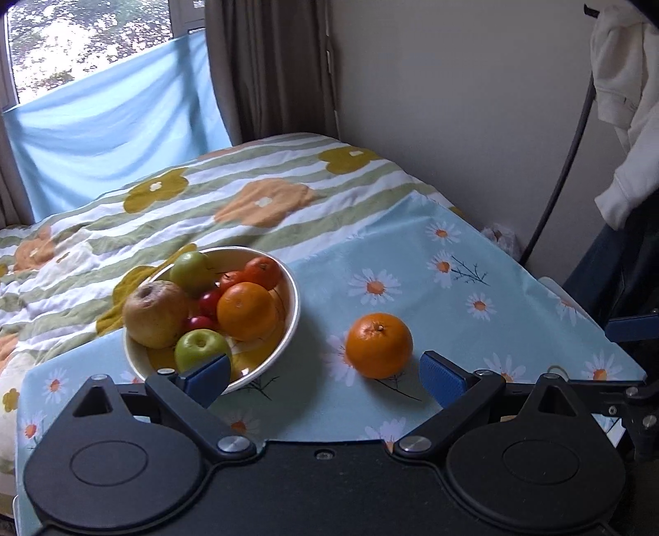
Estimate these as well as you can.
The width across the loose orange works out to sixty-one millimetres.
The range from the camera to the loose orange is two hundred fifty-one millimetres.
